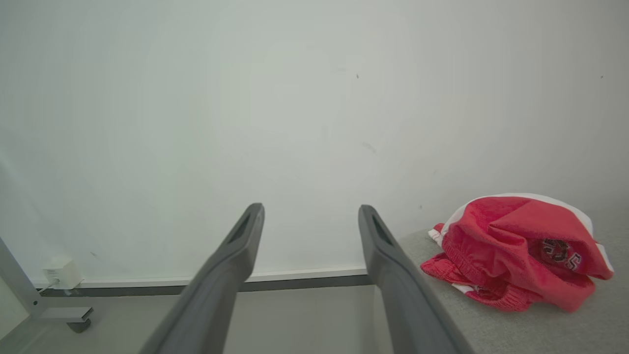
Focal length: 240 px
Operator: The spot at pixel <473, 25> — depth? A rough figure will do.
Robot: It's about 0.47m away.
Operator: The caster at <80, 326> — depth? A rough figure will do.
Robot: It's about 0.69m away.
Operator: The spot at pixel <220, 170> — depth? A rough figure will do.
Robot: It's about 0.63m away.
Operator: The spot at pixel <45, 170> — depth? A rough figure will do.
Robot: It's about 0.65m away.
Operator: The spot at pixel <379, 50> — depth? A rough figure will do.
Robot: It's about 0.50m away.
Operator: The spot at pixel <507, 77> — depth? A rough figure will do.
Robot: It's about 0.51m away.
